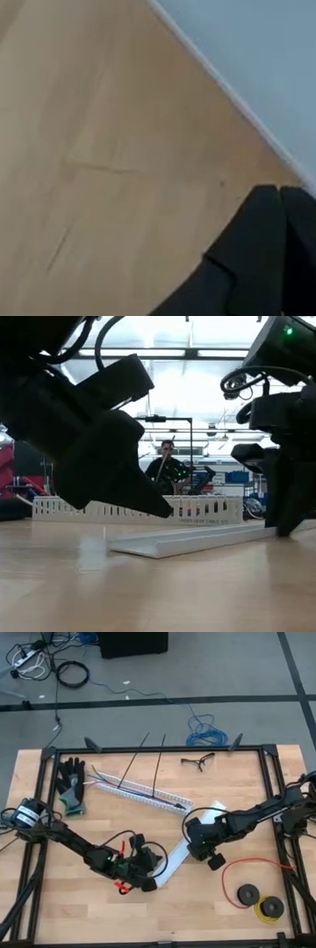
The point at (x=58, y=212) appears at a camera distance of 15.4 cm.
Measured point to point, the point at (x=2, y=158) and the point at (x=58, y=212) are 2.8 cm apart.
Measured in 3D, the distance from the point at (x=226, y=167) to the point at (x=13, y=287) is 6.0 cm.
The estimated depth of the point at (x=2, y=158) from the camera is 16.9 cm.
From the lens, the point at (x=280, y=292) is about 6.6 cm away.
Between the point at (x=71, y=291) and the point at (x=278, y=63), the distance is 8.0 cm.
By my estimate, the point at (x=13, y=287) is 14.7 cm from the camera.
